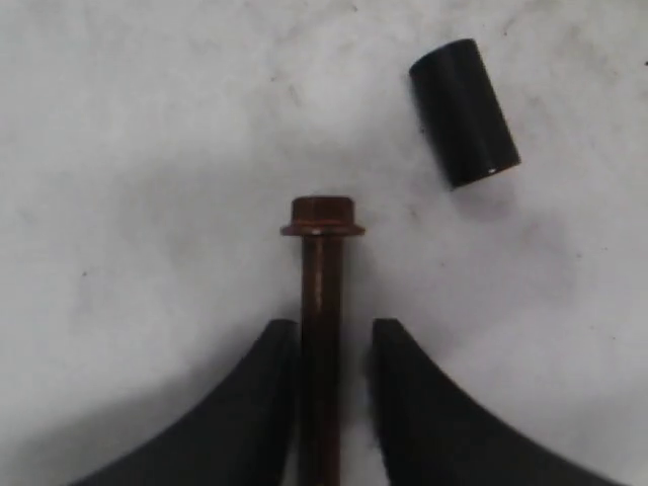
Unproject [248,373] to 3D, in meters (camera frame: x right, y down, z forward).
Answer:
(-0.014, 0.027, 0.089)

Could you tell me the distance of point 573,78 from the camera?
0.141 meters

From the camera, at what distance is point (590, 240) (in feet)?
0.452

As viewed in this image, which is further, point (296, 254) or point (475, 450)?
point (296, 254)

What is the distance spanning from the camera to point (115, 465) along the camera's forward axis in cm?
6.3

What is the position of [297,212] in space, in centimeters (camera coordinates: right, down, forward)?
(-0.6, -0.2, 11.2)

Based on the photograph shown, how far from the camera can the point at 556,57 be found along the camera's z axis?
0.141 m

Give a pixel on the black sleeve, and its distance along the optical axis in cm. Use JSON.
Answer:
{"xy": [465, 112], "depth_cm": 11.9}

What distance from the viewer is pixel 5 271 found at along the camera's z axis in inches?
4.54

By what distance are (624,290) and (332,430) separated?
0.088 metres

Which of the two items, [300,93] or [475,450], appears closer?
[475,450]

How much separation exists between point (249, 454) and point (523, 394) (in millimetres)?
90

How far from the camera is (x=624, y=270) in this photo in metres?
0.139

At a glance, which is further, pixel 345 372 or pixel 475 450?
pixel 345 372

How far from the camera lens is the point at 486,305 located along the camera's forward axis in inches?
5.20

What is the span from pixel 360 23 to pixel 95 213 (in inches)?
3.24

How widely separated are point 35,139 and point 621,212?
152 millimetres

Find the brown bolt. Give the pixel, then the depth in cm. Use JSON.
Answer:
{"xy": [321, 294], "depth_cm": 11.3}

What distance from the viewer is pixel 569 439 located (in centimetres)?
13.3
